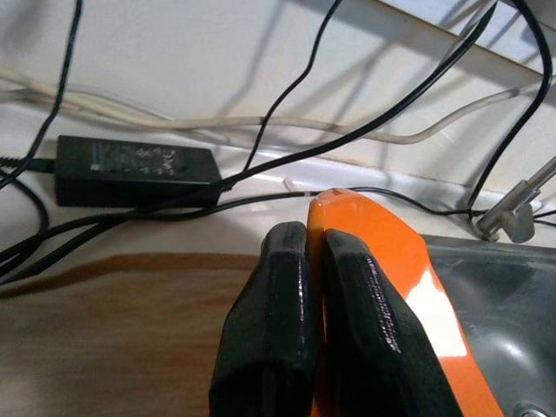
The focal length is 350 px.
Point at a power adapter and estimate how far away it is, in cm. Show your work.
Pixel: (129, 170)
Endpoints: (54, 170), (219, 176)
Size in the image = sqrt((219 - 54)^2 + (176 - 170)^2) = 165 px
True size ≈ 12.9 cm
Distance = focal length * true size / size in the image = 350 * 12.9 / 165 = 27.4 cm
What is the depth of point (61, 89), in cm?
27.4
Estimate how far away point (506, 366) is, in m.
0.60
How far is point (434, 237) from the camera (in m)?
0.45
